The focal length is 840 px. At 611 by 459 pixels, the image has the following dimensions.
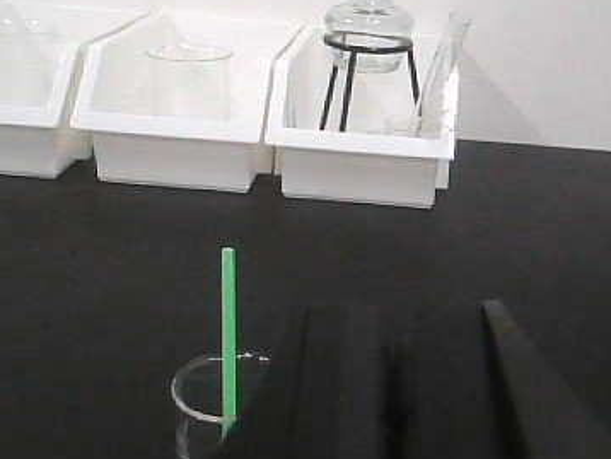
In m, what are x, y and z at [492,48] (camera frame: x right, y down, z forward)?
(0.193, -0.187, 0.845)

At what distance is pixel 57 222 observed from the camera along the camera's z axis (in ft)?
2.146

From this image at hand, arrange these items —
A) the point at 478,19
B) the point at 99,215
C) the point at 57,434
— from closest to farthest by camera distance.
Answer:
the point at 57,434 < the point at 99,215 < the point at 478,19

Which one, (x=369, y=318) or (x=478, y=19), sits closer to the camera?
(x=369, y=318)

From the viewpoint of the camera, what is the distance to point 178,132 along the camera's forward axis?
2.254ft

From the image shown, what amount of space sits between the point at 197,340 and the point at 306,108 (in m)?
0.325

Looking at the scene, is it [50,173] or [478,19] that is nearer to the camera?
[50,173]

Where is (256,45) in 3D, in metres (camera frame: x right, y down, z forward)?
(-0.051, -0.191, 0.866)

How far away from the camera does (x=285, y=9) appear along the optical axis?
2.819 ft

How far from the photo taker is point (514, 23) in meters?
0.831

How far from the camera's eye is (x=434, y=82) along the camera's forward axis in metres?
0.725

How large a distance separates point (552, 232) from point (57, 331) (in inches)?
14.67

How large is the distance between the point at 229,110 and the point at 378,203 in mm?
172

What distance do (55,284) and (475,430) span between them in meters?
0.511

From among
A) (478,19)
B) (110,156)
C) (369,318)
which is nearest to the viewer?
(369,318)

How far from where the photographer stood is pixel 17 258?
0.601 m

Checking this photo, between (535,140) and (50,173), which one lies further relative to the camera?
(535,140)

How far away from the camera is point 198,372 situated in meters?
0.380

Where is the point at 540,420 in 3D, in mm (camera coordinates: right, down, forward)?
(23, 19, 84)

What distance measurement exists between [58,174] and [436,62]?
33.8 centimetres

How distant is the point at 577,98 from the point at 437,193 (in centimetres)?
23.3

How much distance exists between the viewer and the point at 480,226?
0.670 meters

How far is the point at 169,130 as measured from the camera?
2.259 feet
